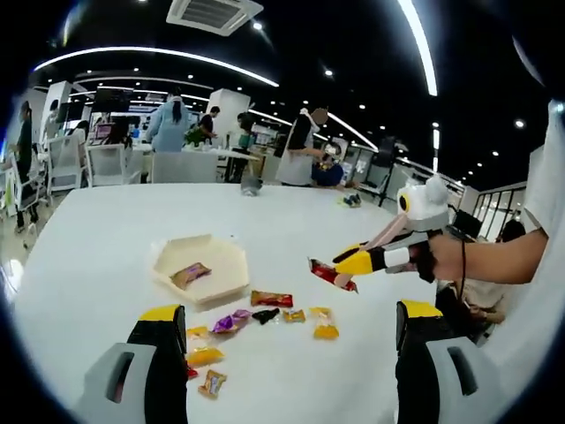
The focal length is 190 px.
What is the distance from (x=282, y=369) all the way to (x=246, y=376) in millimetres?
47

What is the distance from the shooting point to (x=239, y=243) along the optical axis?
0.384m

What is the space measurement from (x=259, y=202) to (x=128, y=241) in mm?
388

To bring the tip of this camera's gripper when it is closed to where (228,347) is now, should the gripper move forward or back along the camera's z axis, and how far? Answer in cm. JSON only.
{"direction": "forward", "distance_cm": 6.8}

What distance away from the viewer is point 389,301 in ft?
0.993

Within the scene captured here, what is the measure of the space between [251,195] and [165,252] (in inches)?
13.49

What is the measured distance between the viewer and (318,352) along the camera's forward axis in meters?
0.207

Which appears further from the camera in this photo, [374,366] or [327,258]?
[327,258]

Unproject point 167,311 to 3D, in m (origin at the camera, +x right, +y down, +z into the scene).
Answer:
(-0.067, 0.052, 0.079)

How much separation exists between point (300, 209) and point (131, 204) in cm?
53.1

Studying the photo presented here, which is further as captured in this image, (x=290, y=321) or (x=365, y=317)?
(x=365, y=317)

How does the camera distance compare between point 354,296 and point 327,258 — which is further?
point 327,258

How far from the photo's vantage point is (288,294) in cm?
29.2

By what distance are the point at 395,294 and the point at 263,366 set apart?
0.291 m

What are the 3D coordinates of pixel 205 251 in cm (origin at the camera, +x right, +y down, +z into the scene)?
(-16.3, 6.5, 34.1)

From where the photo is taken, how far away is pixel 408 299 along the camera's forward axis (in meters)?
0.311

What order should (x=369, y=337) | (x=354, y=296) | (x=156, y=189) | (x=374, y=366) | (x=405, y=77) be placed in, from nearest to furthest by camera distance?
(x=374, y=366)
(x=369, y=337)
(x=354, y=296)
(x=156, y=189)
(x=405, y=77)

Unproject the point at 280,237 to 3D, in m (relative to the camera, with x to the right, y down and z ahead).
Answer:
(-0.017, 0.044, 0.433)

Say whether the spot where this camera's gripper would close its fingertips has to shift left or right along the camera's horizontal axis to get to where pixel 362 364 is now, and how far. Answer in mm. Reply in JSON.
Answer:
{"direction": "right", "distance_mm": 109}

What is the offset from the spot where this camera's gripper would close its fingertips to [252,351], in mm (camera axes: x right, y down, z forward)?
(-44, 122, 72)

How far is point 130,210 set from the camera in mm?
389

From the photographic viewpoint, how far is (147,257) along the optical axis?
28.2 cm

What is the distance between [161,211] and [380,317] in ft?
1.847

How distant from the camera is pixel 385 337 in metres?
0.231

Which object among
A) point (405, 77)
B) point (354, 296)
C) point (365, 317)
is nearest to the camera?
point (365, 317)

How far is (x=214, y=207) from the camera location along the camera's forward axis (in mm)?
492

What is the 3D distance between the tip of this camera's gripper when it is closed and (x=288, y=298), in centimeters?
18.0
